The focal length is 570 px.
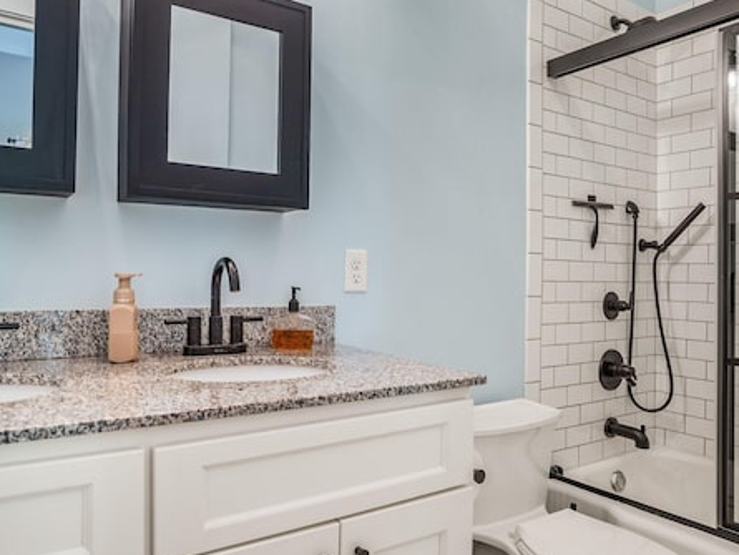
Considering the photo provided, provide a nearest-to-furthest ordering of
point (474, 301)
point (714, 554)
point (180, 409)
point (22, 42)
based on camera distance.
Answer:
point (180, 409) < point (22, 42) < point (714, 554) < point (474, 301)

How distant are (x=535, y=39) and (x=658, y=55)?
888 mm

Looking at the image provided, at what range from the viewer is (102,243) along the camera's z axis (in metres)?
1.33

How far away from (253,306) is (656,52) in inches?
92.7

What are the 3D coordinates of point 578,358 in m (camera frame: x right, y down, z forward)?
(0.84, 0.33, 2.41)

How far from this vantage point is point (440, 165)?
1968 mm

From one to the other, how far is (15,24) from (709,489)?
277cm

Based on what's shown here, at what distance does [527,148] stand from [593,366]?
949 millimetres

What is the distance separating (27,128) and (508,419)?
5.12 feet

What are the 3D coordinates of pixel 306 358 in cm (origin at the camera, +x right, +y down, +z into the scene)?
(-16, 20, 141)

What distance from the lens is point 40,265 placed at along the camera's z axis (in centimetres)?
124

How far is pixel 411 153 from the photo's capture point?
1.89 m

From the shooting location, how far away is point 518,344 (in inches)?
86.3

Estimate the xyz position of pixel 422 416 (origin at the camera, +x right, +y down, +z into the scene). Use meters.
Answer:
(0.10, 0.27, 1.14)

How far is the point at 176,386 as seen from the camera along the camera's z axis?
1.02 m

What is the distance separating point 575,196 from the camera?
2.41 m

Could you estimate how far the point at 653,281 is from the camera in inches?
107

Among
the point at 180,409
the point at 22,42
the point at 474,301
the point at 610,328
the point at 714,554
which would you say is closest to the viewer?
the point at 180,409

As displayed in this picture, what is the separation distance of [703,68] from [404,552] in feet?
8.28

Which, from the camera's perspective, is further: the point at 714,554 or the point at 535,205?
the point at 535,205

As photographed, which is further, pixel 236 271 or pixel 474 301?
pixel 474 301

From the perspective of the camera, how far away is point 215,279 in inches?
56.9

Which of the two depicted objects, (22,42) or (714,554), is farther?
(714,554)
